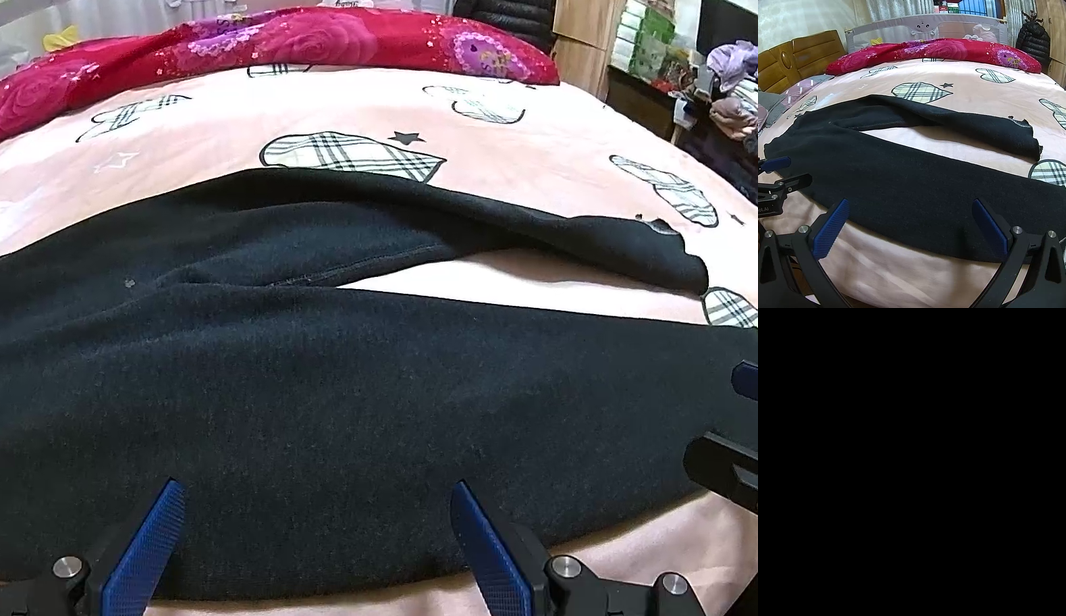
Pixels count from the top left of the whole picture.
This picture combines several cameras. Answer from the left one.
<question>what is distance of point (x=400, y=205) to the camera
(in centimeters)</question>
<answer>Point (x=400, y=205) is at a depth of 30.1 cm.</answer>
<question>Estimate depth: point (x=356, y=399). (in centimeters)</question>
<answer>Looking through the camera, point (x=356, y=399) is about 18.8 cm away.</answer>
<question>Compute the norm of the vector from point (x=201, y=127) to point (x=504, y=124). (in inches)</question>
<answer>The real-world distance between point (x=201, y=127) and point (x=504, y=124) is approximately 19.7 in.</answer>
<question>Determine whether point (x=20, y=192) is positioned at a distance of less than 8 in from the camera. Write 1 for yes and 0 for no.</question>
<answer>0</answer>
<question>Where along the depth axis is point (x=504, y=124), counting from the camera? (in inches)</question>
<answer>Relative to the camera, point (x=504, y=124) sits at a depth of 26.3 in.</answer>
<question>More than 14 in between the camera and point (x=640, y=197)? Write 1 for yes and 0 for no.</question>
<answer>1</answer>
